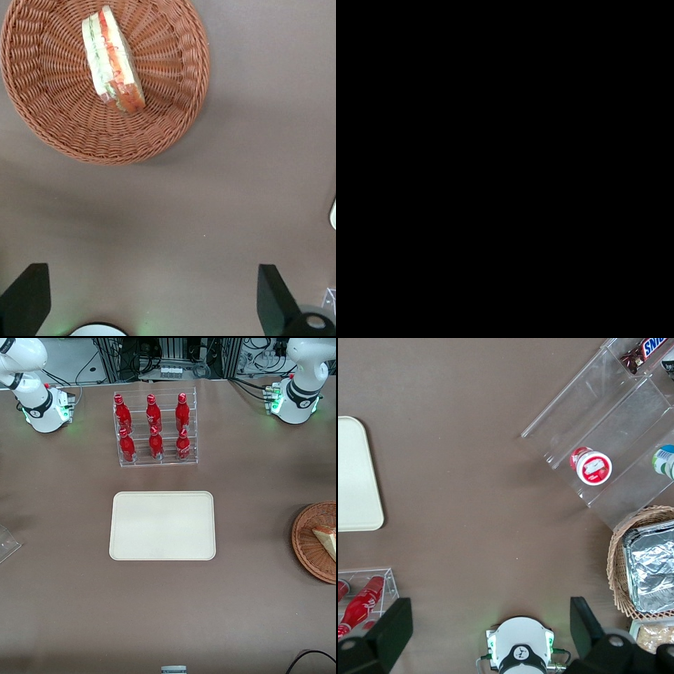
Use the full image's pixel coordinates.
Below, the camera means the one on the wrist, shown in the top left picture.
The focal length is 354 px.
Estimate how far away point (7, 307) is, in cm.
11.4
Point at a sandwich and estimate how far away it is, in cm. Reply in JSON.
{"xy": [113, 61], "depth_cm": 44.2}
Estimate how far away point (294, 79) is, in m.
0.544
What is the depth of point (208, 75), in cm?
49.8
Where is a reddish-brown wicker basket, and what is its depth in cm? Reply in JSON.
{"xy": [54, 110], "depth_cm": 55.3}
